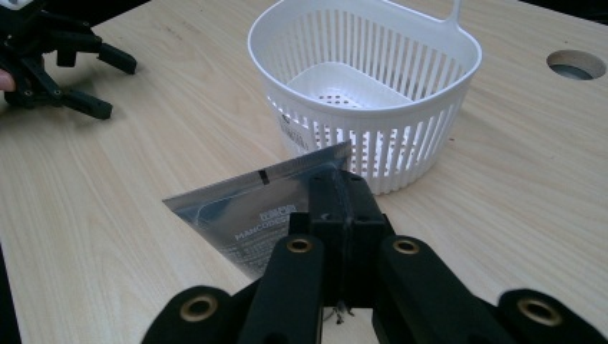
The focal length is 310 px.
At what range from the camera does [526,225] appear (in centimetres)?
22.1

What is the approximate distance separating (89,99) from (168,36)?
0.167 m

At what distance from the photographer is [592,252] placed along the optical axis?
0.205m

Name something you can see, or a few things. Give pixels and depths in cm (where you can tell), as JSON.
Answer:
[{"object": "silver pouch", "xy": [266, 211]}, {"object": "basket", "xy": [373, 86], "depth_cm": 28.9}]

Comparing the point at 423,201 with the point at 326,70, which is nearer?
the point at 423,201

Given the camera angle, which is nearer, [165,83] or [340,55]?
[340,55]

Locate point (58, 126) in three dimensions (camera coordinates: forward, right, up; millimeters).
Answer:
(353, -280, 51)

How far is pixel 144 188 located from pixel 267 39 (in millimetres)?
172

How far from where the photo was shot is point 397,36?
237mm

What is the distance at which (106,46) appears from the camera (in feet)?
1.213

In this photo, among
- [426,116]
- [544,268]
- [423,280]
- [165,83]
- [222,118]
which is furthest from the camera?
[165,83]

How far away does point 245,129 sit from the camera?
0.313 m

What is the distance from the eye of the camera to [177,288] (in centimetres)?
22.6

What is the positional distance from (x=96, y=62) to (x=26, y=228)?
0.256 meters

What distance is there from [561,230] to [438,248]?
87 millimetres

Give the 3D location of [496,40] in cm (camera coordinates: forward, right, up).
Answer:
(34.7, 21.7, 14.7)

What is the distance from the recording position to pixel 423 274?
0.203 ft

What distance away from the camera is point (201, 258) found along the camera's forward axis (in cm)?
23.7
